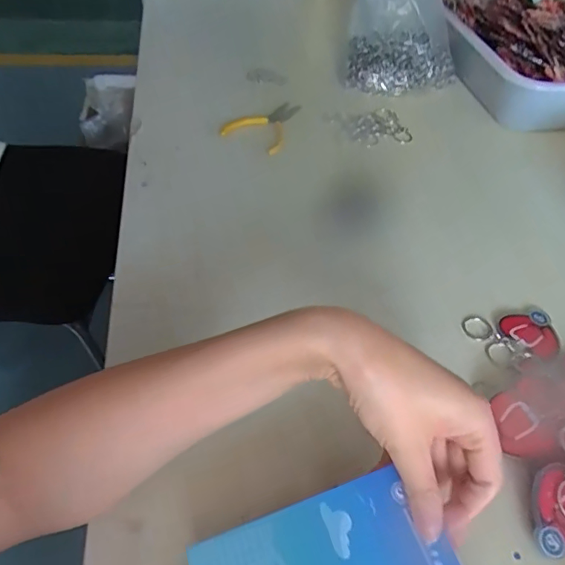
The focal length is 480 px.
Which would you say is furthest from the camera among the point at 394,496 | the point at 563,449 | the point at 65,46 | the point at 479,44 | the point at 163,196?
the point at 65,46

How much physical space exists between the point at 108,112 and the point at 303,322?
99.9cm

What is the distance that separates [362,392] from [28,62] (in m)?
1.973

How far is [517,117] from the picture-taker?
60.8cm

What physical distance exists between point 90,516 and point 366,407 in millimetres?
179

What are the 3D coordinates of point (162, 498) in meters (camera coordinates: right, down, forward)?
(-0.076, 0.136, 0.304)

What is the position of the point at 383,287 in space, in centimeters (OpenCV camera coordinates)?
(9.9, 0.5, 47.3)

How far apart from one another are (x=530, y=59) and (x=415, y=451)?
576 millimetres

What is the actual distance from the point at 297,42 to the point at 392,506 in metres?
0.927

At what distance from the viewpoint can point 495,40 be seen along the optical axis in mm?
640

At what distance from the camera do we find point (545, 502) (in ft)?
1.012

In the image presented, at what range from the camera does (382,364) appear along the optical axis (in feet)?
0.797

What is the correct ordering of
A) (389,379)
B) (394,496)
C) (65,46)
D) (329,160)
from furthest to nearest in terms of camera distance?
(65,46) → (329,160) → (394,496) → (389,379)

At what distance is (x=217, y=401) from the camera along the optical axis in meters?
0.266

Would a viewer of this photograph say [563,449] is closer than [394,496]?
No

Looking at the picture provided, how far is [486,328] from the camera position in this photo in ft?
1.361

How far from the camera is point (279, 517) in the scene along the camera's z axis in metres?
0.271

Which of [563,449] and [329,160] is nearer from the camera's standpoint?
[563,449]

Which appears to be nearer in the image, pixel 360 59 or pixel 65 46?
pixel 360 59

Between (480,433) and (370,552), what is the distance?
8.8 cm

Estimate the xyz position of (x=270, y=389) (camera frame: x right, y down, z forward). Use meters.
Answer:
(-0.006, 0.060, 0.271)

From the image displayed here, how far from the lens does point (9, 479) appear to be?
0.271 meters

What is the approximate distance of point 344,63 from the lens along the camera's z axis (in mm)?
686
